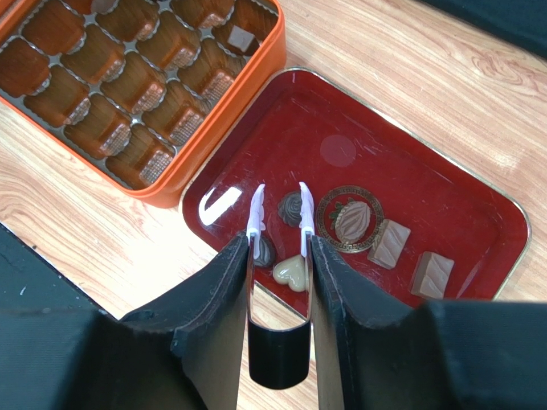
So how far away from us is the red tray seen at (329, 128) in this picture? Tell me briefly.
31.3 centimeters or so.

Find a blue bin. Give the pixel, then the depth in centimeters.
I can't tell, because I don't see any blue bin.

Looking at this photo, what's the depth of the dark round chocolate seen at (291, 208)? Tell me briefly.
About 29.8 centimeters.

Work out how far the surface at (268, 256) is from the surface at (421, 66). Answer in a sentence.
That's roughly 21.2 centimeters.

